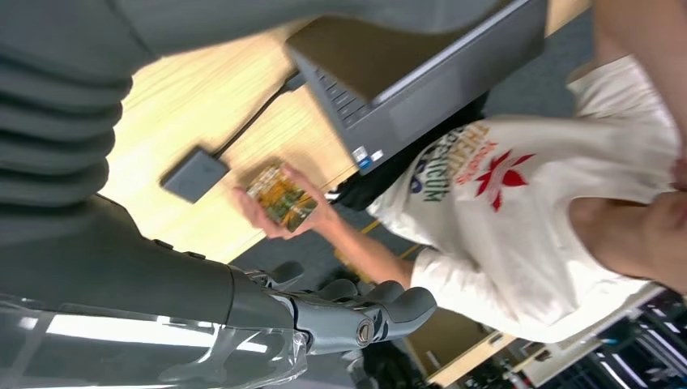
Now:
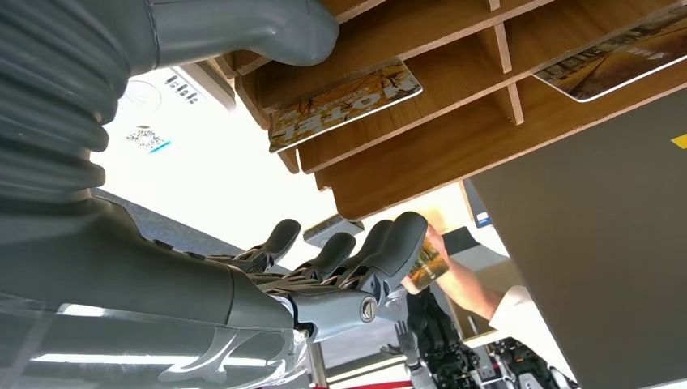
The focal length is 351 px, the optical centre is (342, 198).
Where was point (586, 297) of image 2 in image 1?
[373, 50]
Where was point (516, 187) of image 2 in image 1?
[328, 32]
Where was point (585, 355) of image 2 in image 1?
[367, 78]
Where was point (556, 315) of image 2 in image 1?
[346, 72]
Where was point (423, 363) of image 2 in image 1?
out of view
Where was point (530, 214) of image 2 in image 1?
[335, 37]
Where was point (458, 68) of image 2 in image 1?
out of view
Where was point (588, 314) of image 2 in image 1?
[373, 57]
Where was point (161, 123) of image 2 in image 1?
out of view
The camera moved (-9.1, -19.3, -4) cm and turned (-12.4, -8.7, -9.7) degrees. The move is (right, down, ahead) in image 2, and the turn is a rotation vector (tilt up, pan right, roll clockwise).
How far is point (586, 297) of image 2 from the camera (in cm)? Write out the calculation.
Same point in image 1: (373, 50)
Lens distortion: small
Without the rotation = (373, 50) rotated by (12.4, 8.7, 9.7) degrees = (472, -43)
Shift in y = -43 - 297 = -340 px
Pixels from centre = -43 - 198 = -241 px
Depth = (focal length * move down - pixels from centre * move ahead) / shift = (351 * (-19.3) - (-241) * (-4)) / (-340) = (-6774.3 - 964) / (-340) = -7738.3 / (-340) = 22.8 cm
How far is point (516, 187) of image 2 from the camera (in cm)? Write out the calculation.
Same point in image 1: (328, 32)
Lens distortion: small
Without the rotation = (328, 32) rotated by (12.4, 8.7, 9.7) degrees = (423, -71)
Shift in y = -71 - 187 = -258 px
Pixels from centre = -71 - 198 = -269 px
Depth = (focal length * move down - pixels from centre * move ahead) / shift = (351 * (-19.3) - (-269) * (-4)) / (-258) = (-6774.3 - 1076) / (-258) = -7850.3 / (-258) = 30.4 cm
